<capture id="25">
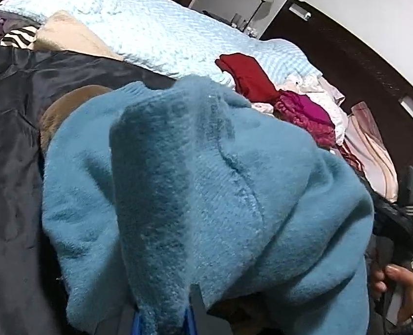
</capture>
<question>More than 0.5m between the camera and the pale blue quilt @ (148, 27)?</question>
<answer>Yes</answer>
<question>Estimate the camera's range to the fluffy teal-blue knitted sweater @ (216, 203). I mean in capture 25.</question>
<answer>Approx. 0.13m</answer>
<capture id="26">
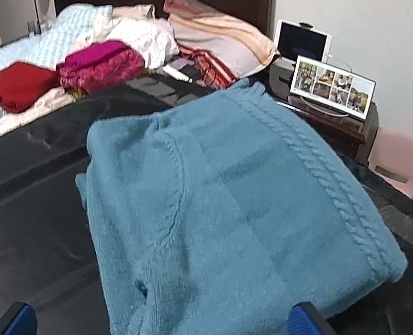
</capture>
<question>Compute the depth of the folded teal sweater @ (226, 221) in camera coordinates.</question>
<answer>Approx. 0.23m</answer>
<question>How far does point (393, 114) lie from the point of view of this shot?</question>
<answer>Approx. 1.09m</answer>
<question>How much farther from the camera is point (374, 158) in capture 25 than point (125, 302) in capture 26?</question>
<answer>1.34m</answer>
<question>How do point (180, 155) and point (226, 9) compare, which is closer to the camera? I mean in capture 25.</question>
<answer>Point (180, 155)</answer>
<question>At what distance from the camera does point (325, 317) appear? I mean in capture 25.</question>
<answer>Approx. 0.20m</answer>
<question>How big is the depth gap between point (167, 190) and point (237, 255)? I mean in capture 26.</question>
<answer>Approx. 0.04m</answer>
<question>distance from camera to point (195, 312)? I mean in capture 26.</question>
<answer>Approx. 0.17m</answer>
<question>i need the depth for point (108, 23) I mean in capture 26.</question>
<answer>Approx. 1.33m</answer>
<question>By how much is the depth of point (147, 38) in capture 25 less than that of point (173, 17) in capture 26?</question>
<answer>0.28m</answer>
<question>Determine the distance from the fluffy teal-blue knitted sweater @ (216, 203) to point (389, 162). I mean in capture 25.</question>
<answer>Approx. 1.71m</answer>
